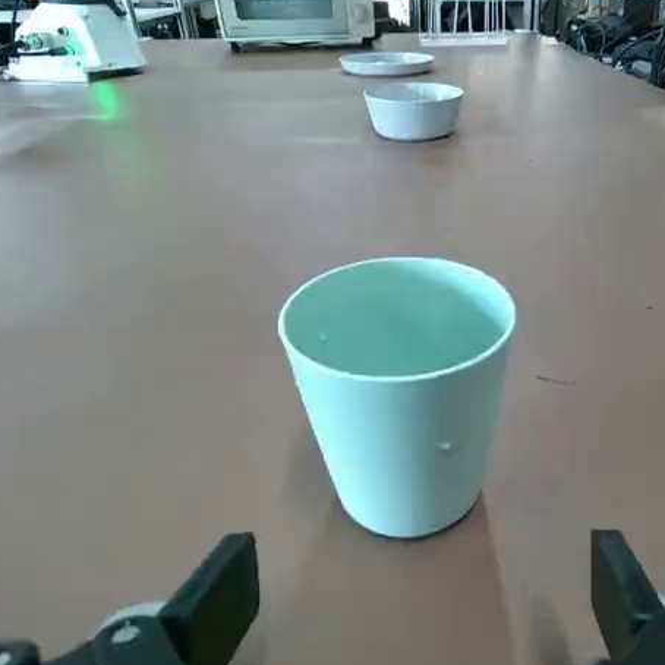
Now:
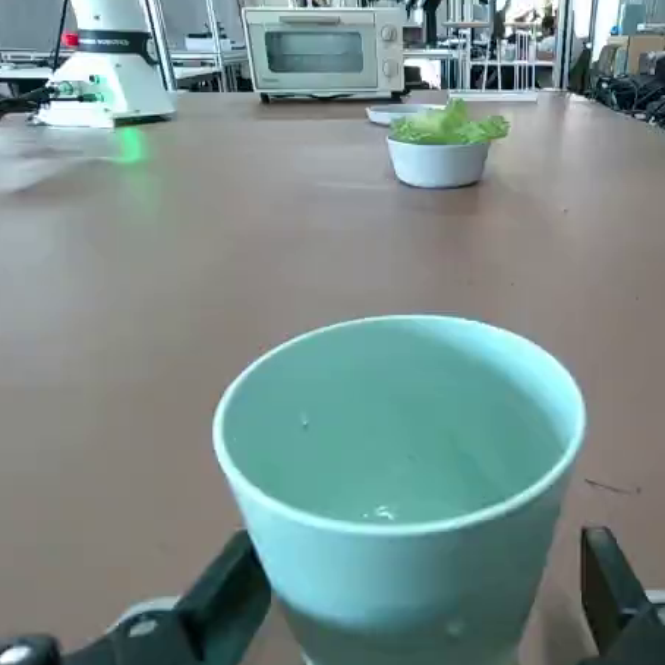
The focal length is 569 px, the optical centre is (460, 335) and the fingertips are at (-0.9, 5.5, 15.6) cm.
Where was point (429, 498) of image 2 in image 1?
[415, 368]
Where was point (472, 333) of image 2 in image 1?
[440, 268]
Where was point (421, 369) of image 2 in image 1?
[408, 294]
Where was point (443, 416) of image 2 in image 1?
[424, 326]
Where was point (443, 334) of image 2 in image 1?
[420, 271]
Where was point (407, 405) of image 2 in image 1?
[399, 319]
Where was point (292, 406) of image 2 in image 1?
[316, 328]
